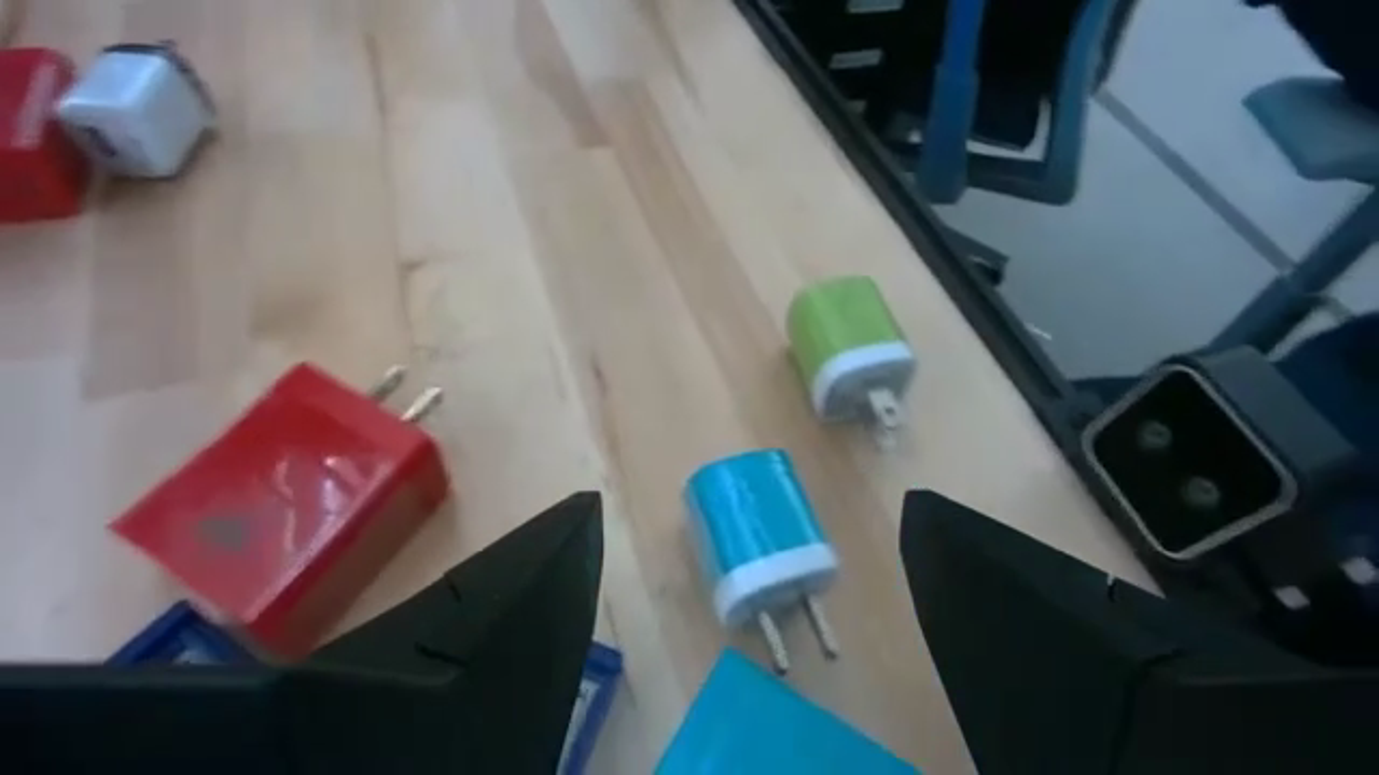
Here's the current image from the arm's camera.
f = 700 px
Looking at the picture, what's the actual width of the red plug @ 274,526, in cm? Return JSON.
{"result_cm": 4.7}
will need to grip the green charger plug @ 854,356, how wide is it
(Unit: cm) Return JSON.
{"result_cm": 3.1}
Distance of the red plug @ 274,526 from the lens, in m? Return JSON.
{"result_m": 0.152}
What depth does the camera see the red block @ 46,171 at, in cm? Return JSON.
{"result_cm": 21.6}
